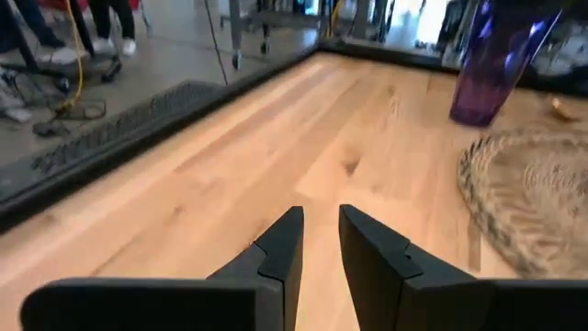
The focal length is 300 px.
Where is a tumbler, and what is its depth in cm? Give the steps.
Pixel: (513, 23)
Edges: (470, 39), (522, 71)
Size in pixels = √((522 − 470)² + (71 − 39)²) = 61 px
Physical size ≈ 7.9 cm
Distance from the camera = focal length × physical size / size in pixels = 300 × 7.9 / 61 = 38.9 cm
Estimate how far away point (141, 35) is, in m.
3.728
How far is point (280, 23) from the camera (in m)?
2.990
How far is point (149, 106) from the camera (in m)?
0.791
